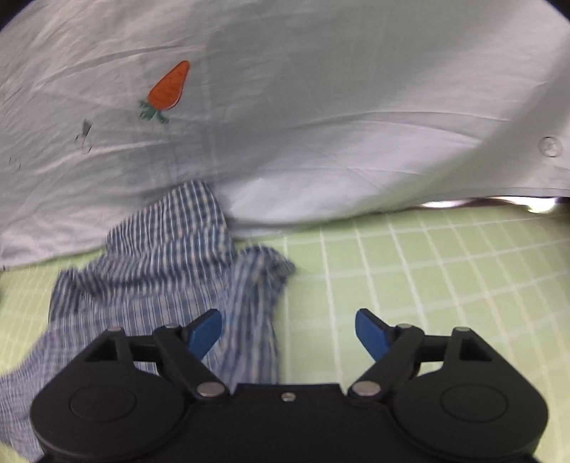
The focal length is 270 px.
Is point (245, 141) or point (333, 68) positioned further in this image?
point (245, 141)

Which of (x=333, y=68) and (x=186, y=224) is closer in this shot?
(x=333, y=68)

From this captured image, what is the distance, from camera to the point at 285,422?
0.152 feet

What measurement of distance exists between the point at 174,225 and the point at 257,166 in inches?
4.12

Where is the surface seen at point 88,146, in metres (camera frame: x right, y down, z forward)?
(-0.233, -0.115, 0.223)

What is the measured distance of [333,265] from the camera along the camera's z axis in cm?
24.7

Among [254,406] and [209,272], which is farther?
[209,272]

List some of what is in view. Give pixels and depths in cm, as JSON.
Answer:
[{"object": "green mat", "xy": [445, 278], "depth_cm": 21.9}, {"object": "large white sheet", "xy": [320, 107], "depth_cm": 20.7}]

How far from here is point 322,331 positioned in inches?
8.02

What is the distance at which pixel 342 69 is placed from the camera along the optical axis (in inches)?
6.98

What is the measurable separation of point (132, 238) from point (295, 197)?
19.1cm

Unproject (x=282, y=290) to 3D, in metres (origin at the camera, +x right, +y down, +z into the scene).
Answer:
(-0.008, 0.039, 0.230)

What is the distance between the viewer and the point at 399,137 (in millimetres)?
214

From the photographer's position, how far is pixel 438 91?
17.7 cm

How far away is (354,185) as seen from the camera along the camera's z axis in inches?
9.70

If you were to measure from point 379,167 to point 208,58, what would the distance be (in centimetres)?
18.0

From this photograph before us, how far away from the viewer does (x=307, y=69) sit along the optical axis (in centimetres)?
17.8

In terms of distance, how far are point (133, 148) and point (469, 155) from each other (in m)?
0.342
